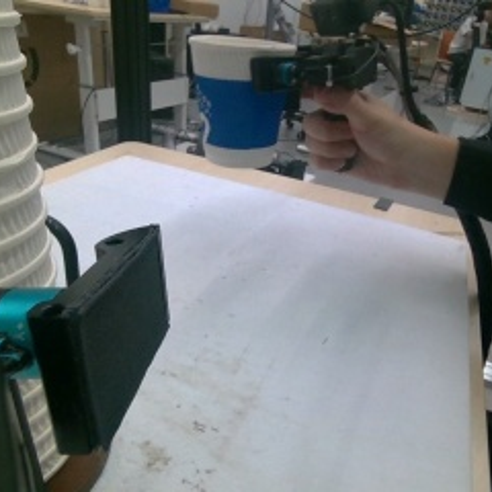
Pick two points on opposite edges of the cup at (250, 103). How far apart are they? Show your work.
Actual span: about 6.4 cm
Endpoints: (199, 97), (283, 107)
Apparent span = sqrt((283 - 199)^2 + (107 - 97)^2) = 85 px
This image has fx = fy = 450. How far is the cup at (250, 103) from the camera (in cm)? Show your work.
Depth = focal length * actual span / apparent span = 450 * 6.4 / 85 = 33.9 cm
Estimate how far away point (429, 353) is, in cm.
35.9
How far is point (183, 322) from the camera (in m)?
0.35
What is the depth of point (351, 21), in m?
0.36
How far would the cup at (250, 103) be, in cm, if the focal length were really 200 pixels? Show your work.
Depth = focal length * actual span / apparent span = 200 * 6.4 / 85 = 15.1 cm
